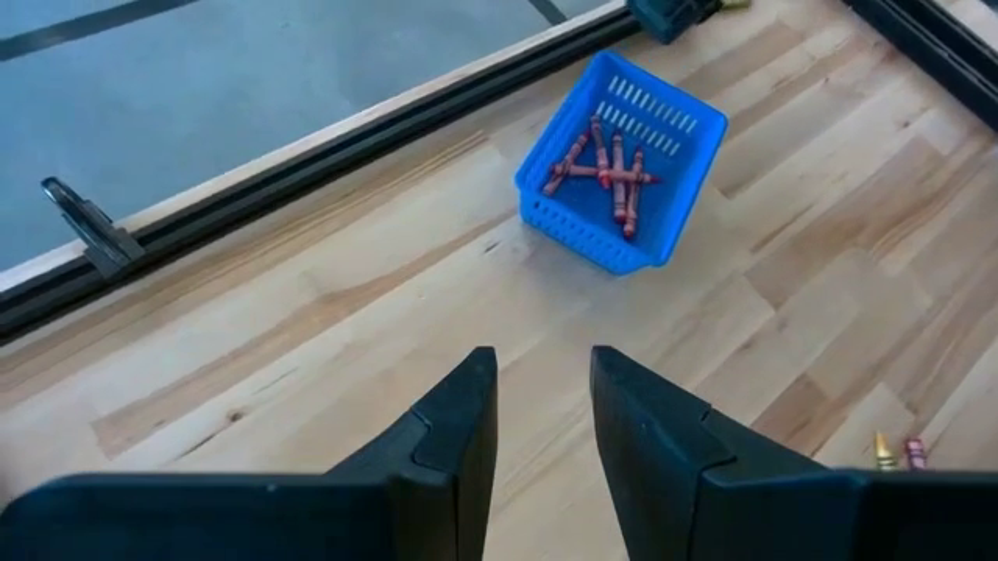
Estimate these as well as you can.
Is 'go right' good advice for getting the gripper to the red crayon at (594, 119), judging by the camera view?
yes
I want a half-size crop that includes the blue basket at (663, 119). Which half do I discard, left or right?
left
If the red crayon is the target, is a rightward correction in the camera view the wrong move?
no
